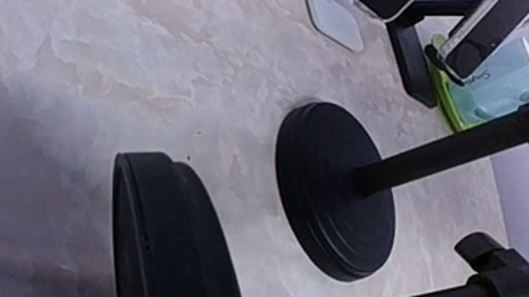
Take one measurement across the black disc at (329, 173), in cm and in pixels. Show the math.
True size ≈ 10.7 cm
Edge pixels: (309, 104), (360, 277)
Size in pixels = √((360 - 309)² + (277 - 104)²) = 180 px
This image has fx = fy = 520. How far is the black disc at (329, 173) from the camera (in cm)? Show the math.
Depth = focal length · true size / size in pixels = 520 · 10.7 / 180 = 30.9 cm
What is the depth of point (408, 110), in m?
0.457
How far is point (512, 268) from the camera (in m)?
0.158
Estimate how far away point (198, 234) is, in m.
0.095
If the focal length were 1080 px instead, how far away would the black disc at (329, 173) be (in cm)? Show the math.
Depth = focal length · true size / size in pixels = 1080 · 10.7 / 180 = 64.2 cm
